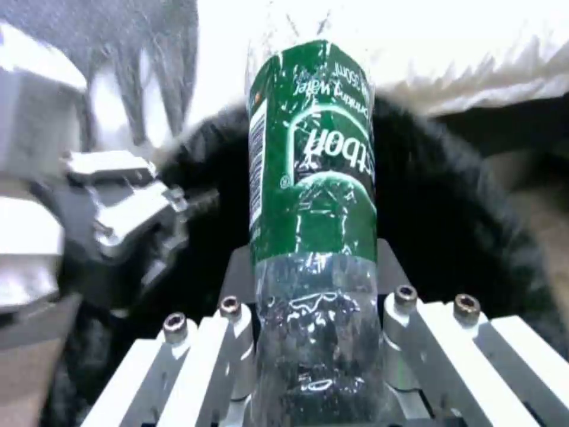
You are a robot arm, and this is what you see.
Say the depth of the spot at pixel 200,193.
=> 21.0 cm
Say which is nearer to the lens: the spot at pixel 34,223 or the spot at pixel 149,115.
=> the spot at pixel 34,223
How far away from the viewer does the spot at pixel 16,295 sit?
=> 13.4 cm
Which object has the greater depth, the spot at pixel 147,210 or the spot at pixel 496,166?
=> the spot at pixel 496,166
